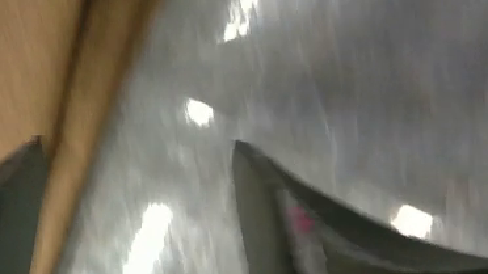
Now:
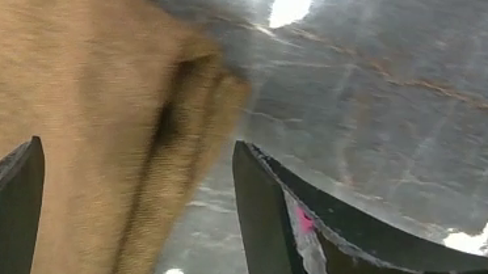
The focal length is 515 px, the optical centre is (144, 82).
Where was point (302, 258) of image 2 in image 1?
on the gripper
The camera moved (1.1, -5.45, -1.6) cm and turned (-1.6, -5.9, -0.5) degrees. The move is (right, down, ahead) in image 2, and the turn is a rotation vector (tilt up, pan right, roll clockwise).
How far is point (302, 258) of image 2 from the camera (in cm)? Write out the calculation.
Same point in image 1: it moves with the camera, so can't triangulate
Estimated depth ≈ 8.7 cm
